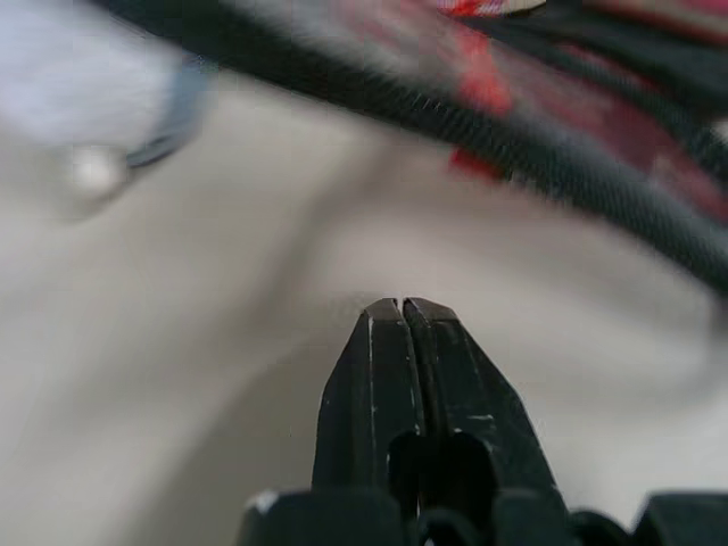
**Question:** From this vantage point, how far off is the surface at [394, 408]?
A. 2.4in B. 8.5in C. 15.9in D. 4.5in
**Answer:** A

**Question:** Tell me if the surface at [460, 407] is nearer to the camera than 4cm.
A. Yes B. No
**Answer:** B

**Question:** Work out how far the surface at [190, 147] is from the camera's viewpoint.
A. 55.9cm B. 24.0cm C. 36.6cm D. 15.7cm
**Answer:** D

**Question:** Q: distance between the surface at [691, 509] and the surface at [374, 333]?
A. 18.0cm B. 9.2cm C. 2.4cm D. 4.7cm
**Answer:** D

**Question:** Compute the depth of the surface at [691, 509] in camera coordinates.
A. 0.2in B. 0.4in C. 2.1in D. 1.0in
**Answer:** C

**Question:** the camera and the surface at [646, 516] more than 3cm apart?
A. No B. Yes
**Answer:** B

